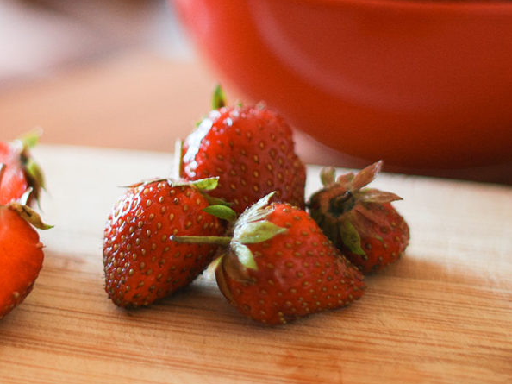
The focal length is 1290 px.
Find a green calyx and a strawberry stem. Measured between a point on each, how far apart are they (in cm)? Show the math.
Green calyx: pixel (240, 237), depth ≈ 27.3 cm
Strawberry stem: pixel (201, 238), depth ≈ 27.4 cm
Gap across the image ≈ 0.8 cm
Depth gap = 27.4 - 27.3 = 0.1 cm
Distance = √(gap across the image² + depth gap²) = √(0.8² + 0.1²) = 0.8 cm
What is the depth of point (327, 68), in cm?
35.2
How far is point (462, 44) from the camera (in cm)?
33.4
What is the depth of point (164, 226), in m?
0.276
